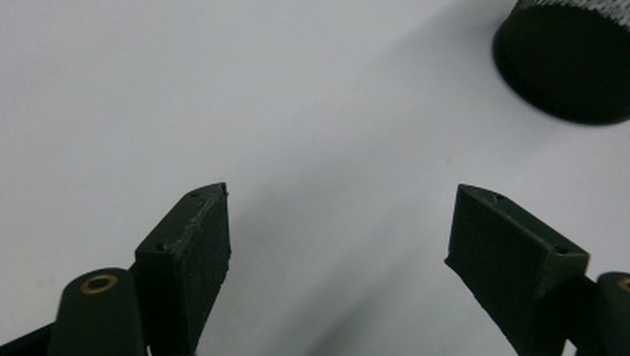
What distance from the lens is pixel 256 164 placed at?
0.555 ft

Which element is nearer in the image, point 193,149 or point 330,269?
point 330,269

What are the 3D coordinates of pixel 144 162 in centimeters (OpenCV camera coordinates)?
(-8.0, -0.7, 16.9)

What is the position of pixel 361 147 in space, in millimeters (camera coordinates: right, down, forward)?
(22, -14, 174)

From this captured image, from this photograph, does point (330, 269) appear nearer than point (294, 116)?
Yes

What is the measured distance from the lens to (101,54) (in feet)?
0.658

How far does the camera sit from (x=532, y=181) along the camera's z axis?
0.551ft

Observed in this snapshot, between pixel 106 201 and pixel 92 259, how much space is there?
2.6 centimetres

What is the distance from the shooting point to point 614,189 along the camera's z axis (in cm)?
16.7

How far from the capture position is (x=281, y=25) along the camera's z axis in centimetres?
21.3

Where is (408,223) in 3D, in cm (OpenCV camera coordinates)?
(4.0, 2.0, 15.8)

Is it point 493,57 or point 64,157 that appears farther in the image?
point 493,57

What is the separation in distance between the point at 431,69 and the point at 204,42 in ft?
0.417

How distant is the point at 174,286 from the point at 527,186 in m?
0.159

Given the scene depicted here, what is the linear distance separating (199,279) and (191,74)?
14.7 centimetres

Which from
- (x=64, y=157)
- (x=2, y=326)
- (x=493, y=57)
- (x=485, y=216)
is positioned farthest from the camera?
(x=493, y=57)

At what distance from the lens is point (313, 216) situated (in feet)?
0.520

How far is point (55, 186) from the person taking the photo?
0.163m

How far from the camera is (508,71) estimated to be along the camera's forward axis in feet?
0.635

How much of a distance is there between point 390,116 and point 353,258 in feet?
0.245

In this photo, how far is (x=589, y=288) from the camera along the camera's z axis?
0.065 m

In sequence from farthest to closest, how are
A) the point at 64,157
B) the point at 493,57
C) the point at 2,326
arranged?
the point at 493,57 > the point at 64,157 > the point at 2,326

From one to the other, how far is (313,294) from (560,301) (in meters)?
0.093
